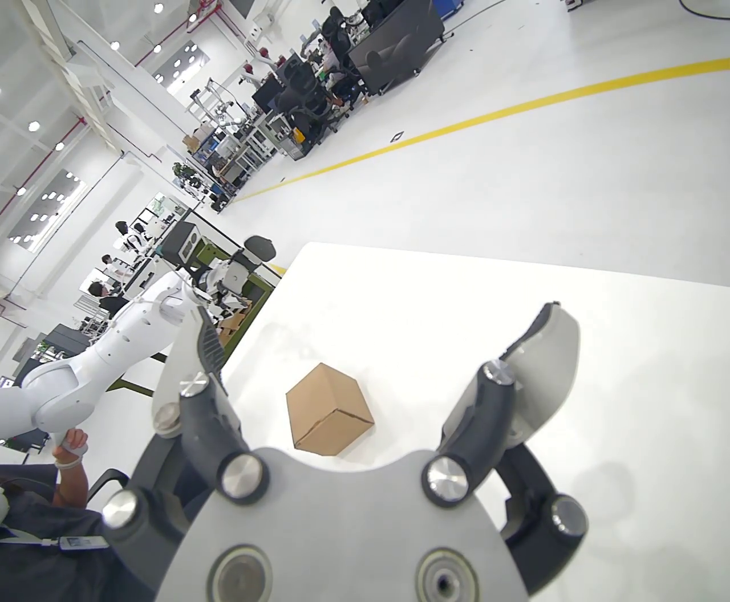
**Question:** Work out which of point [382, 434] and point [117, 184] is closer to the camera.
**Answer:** point [382, 434]

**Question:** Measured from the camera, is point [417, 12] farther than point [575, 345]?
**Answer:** yes

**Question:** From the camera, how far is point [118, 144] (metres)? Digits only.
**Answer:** 5.32

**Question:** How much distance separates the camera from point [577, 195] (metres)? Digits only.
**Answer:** 1.01

